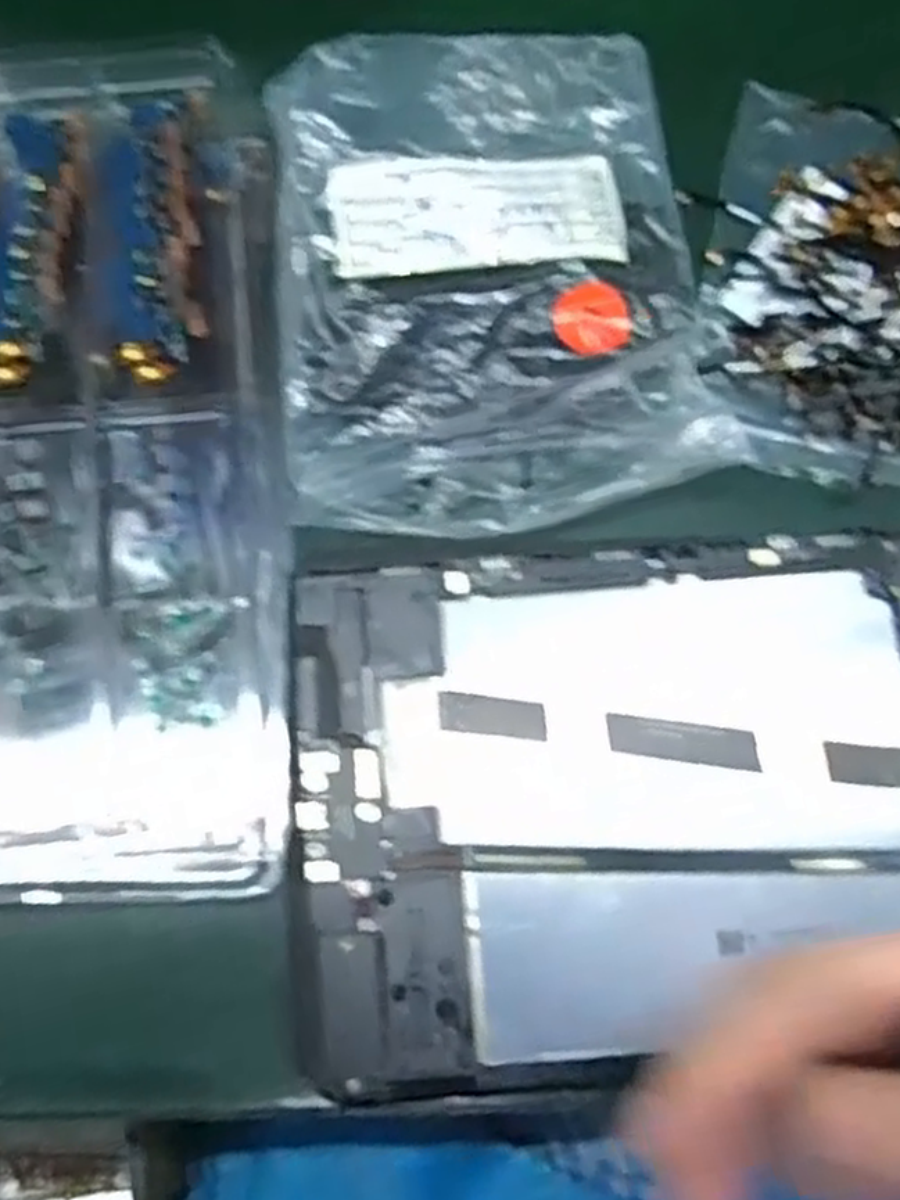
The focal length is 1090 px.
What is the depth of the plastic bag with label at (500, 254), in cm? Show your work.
Endpoints: (500, 34), (500, 534)
True size: about 17.0 cm
Size in the image = 534 - 34 = 500 px
Distance = focal length * true size / size in the image = 1090 * 17.0 / 500 = 37.1 cm
